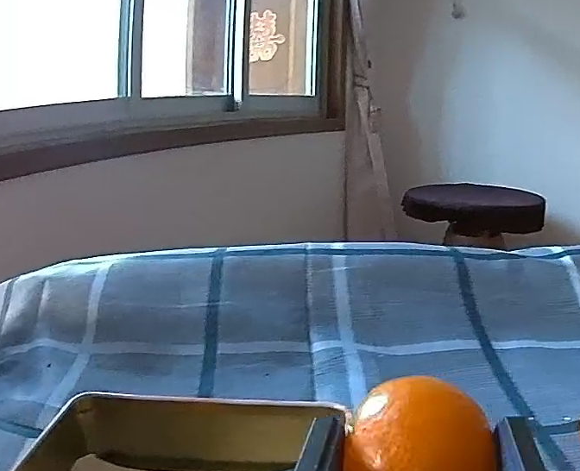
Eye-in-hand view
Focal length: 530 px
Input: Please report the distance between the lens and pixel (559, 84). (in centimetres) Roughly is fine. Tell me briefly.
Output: The distance from the camera to pixel (559, 84) is 222 cm.
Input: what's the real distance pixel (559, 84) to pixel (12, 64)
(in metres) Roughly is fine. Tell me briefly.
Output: A straight line from pixel (559, 84) to pixel (12, 64) would be 2.25 m long.
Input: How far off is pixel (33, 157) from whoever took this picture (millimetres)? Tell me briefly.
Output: Pixel (33, 157) lies at roughly 1160 mm from the camera.
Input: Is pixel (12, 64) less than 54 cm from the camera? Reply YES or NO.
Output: NO
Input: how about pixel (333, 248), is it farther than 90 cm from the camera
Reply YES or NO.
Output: NO
